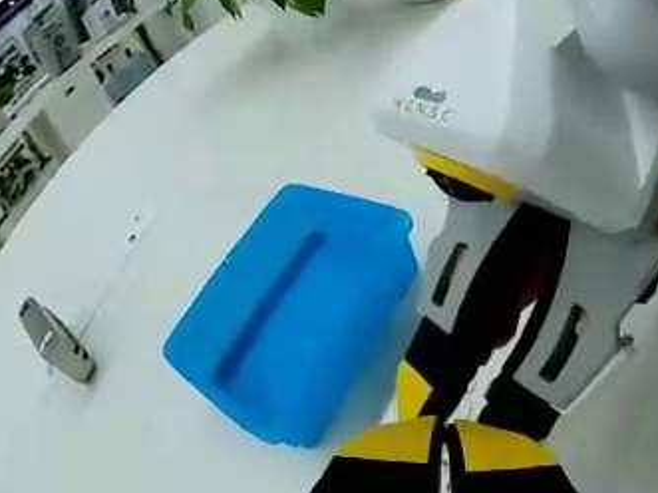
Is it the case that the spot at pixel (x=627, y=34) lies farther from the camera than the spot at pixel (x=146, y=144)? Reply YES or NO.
NO
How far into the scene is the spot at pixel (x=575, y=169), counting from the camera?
6.9 centimeters
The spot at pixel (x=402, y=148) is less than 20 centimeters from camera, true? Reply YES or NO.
NO
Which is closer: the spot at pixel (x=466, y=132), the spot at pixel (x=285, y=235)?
the spot at pixel (x=466, y=132)
